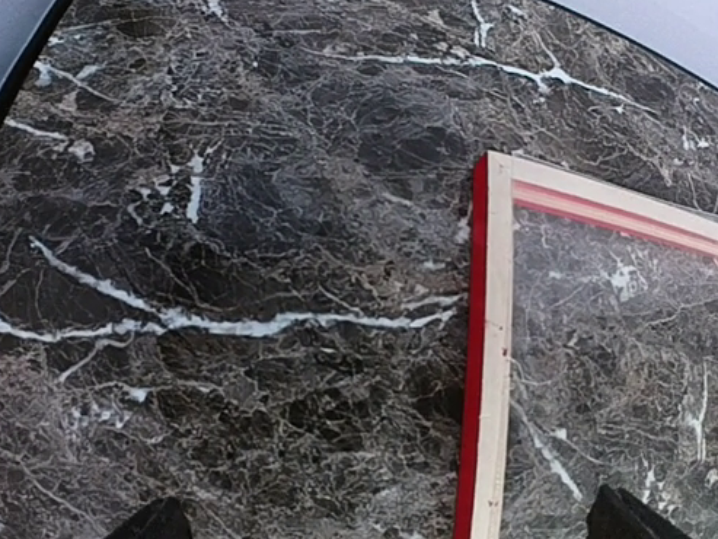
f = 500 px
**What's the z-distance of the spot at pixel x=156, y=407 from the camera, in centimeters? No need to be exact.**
About 22 cm.

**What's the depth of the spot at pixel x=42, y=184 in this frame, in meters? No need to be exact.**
About 0.23 m.

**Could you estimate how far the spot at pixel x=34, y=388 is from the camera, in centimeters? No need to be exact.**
About 20 cm.

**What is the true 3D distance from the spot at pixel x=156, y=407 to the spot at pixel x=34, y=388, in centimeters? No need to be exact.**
About 6 cm.

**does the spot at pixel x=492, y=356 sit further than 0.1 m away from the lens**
Yes.

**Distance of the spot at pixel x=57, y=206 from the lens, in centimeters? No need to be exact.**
About 23 cm.

